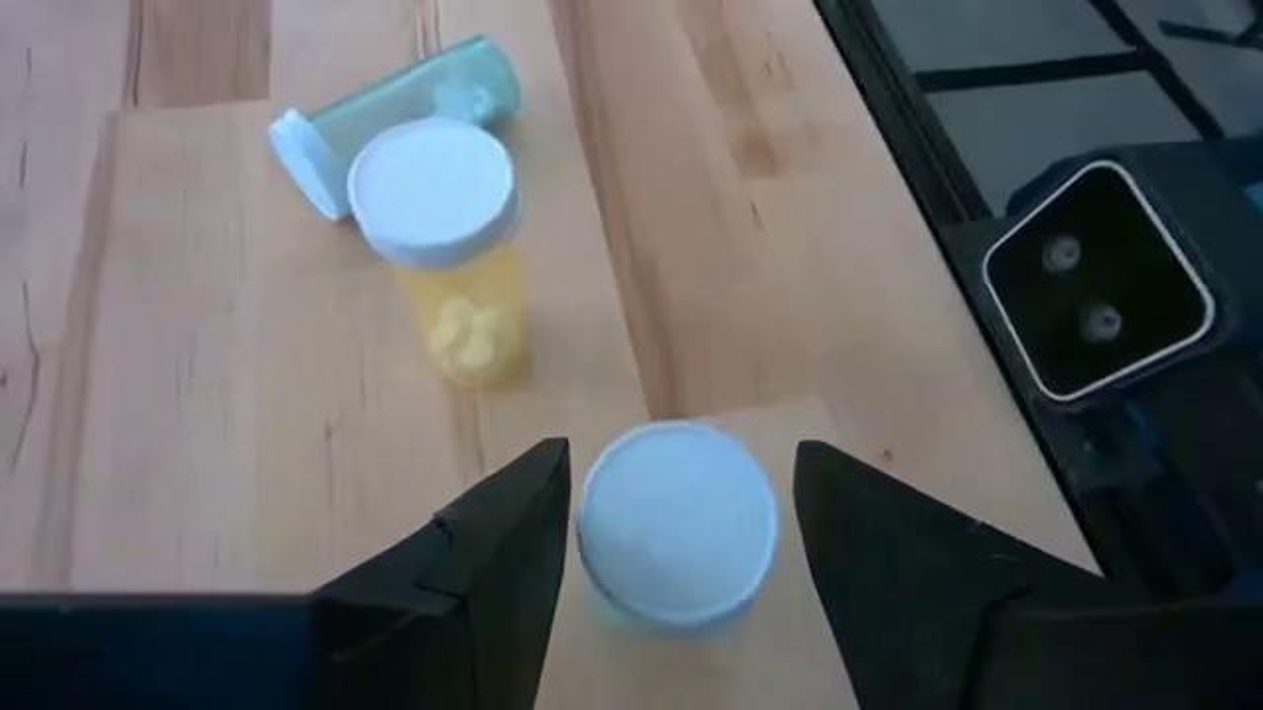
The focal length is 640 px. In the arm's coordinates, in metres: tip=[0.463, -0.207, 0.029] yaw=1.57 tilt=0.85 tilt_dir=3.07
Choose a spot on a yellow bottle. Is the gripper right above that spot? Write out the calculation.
Yellow bottle: pixel (452, 245)
Spot straight below the gripper: (695, 472)
Gap right in the picture ≈ -0.040 m
Gap up in the picture ≈ 0.028 m
Picture right, in the arm's axes = (cos(yaw), sin(yaw)) = (cos(1.57), sin(1.57)) = (0.001, 1.000)
Picture up, in the arm's axes = (-sin(yaw), cos(yaw)) = (-1.000, 0.001)
Move = gap right × picture right + gap up × picture up = -0.040 × (0.001, 1.000) + 0.028 × (-1.000, 0.001) = (-0.028, -0.040) m
Target = tip + move = (0.463, -0.207) + (-0.028, -0.040) = (0.435, -0.247) m
Length of the move = √((-0.028)² + (-0.040)²) = 0.049 m
Lined up (within 0.02 m)? 0.049 ≥ 0.02, so no
